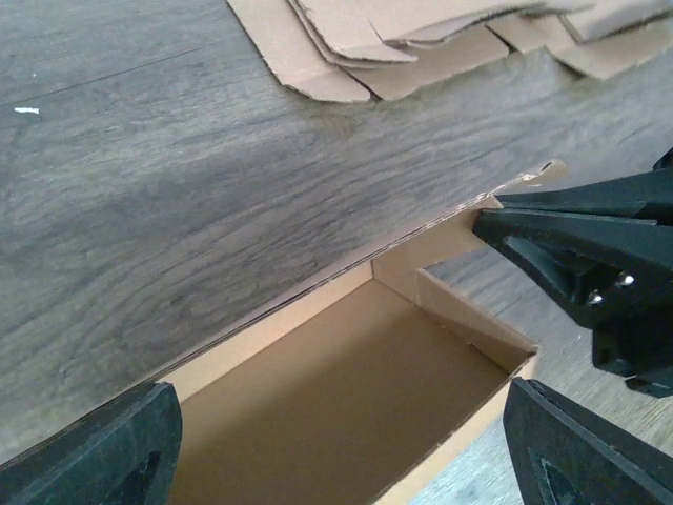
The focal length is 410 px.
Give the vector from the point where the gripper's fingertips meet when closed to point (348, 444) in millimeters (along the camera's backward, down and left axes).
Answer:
(-108, 58, -3)

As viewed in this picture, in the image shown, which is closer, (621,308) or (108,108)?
(621,308)

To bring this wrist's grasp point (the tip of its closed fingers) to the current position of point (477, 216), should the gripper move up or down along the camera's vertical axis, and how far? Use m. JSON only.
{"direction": "up", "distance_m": 0.053}

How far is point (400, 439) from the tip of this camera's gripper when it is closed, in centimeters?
12.0

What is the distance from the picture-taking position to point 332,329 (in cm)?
27.2

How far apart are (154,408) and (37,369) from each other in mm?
211

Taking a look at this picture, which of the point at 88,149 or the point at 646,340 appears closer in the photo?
the point at 646,340

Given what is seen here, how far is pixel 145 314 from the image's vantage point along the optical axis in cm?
26.1

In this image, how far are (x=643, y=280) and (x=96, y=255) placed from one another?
0.966 ft

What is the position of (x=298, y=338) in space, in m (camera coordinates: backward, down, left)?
(-0.272, 0.054, 0.028)

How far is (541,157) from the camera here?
396 millimetres

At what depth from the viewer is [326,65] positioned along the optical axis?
0.352 metres

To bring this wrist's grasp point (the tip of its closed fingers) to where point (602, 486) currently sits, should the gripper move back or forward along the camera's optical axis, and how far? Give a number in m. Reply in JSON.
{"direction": "back", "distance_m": 0.034}

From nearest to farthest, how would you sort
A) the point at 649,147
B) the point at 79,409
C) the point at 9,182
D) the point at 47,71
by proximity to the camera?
the point at 79,409 → the point at 9,182 → the point at 47,71 → the point at 649,147

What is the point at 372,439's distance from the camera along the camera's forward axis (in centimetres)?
20.2

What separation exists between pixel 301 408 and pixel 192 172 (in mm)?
182

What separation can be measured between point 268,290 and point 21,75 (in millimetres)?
229

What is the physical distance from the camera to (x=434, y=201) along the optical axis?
0.347 metres

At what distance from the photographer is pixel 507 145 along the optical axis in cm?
38.9

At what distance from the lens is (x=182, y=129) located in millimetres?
305

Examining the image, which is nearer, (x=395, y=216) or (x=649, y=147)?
(x=395, y=216)

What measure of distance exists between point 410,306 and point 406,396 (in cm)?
7.1

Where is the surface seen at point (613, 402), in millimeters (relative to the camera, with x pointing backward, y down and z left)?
(-336, 121, -225)

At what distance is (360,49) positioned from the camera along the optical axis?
352 millimetres

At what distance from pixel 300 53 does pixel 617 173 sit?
1.111 feet

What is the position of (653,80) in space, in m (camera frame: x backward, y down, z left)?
(-0.483, -0.208, -0.371)

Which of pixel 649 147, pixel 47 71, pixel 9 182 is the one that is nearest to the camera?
pixel 9 182
